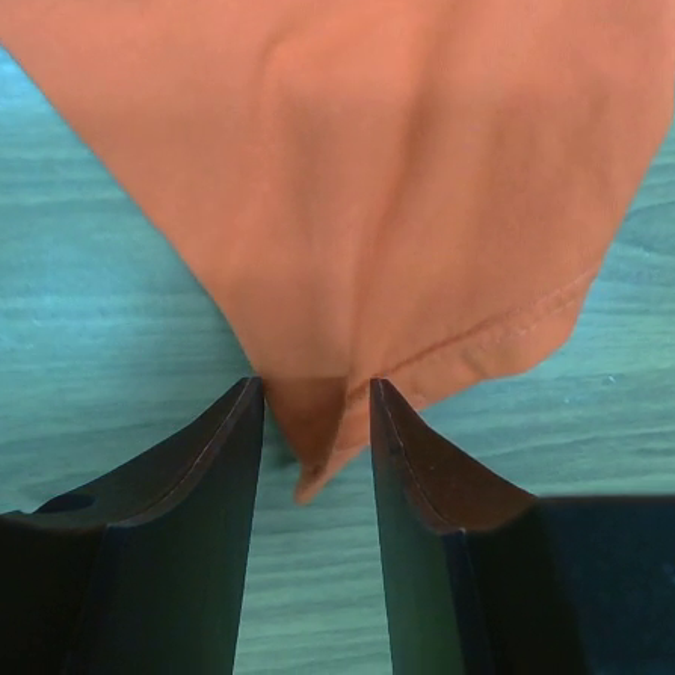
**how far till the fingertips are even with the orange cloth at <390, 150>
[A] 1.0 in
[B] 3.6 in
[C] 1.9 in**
C

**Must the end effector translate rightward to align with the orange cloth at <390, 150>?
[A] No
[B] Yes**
B

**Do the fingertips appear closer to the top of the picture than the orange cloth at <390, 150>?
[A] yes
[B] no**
B

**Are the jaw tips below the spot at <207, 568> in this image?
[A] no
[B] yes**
A

